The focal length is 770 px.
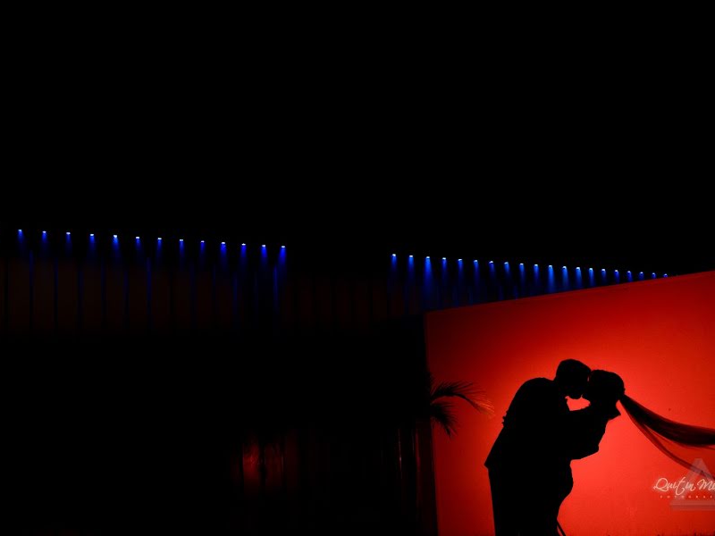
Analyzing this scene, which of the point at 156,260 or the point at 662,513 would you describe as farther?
the point at 156,260

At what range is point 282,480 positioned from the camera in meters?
9.67

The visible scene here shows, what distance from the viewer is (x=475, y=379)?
9.10 meters

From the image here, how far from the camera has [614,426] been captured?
8.12 m

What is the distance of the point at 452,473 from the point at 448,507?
415 mm

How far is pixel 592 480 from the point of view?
824cm

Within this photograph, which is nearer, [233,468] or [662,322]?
[662,322]

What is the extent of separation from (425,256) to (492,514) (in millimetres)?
3864

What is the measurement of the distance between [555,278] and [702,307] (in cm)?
442

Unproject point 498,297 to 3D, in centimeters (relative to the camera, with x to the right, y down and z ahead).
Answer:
(215, 46, 1165)

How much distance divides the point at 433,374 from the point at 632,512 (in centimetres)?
279

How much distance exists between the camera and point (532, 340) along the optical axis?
8.70 m

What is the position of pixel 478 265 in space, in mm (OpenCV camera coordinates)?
(1834, -34, 11565)

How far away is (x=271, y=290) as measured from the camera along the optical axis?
10285mm

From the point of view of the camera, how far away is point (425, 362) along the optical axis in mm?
9679

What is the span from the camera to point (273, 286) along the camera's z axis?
1030 centimetres

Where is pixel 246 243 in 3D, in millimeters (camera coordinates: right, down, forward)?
(-1472, -325, 10175)

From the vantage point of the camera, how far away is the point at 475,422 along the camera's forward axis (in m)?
9.09

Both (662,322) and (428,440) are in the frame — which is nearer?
(662,322)

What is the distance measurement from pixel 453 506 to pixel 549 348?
2.29 m

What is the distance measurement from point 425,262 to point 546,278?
2.13 metres
